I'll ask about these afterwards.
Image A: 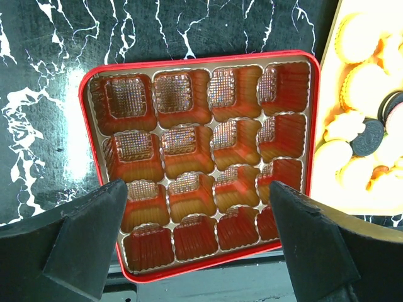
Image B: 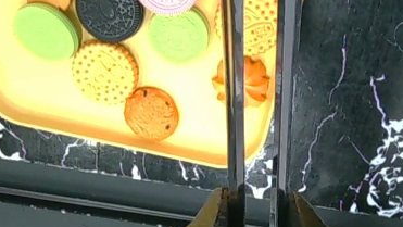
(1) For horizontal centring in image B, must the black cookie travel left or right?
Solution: Right.
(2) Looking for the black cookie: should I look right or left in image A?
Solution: Right.
